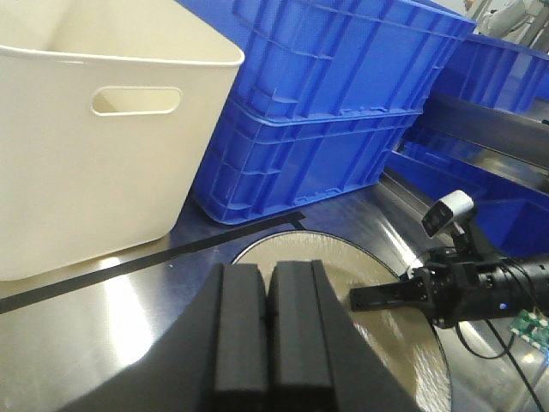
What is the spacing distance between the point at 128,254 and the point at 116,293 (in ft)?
0.167

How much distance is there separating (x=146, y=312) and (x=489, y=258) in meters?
0.342

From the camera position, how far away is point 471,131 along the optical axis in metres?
0.761

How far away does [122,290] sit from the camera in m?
0.443

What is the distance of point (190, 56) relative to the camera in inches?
17.87

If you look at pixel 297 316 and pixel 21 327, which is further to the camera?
pixel 21 327

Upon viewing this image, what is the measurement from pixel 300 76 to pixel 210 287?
0.397 m

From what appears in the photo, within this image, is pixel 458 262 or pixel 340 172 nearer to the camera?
pixel 458 262

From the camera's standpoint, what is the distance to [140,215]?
433mm

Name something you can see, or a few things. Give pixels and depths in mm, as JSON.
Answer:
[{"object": "disk", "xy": [403, 335], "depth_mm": 413}]

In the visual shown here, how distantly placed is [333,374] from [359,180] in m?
0.717

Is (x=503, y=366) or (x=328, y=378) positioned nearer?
(x=328, y=378)

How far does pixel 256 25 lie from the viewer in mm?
438

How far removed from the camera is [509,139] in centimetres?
71.8

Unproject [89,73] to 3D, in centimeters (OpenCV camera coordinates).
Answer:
(-12.0, -7.8, 28.9)

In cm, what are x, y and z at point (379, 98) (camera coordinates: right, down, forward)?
(16.7, -13.2, 62.2)

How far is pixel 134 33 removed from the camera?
0.511m

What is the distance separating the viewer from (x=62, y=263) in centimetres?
40.9
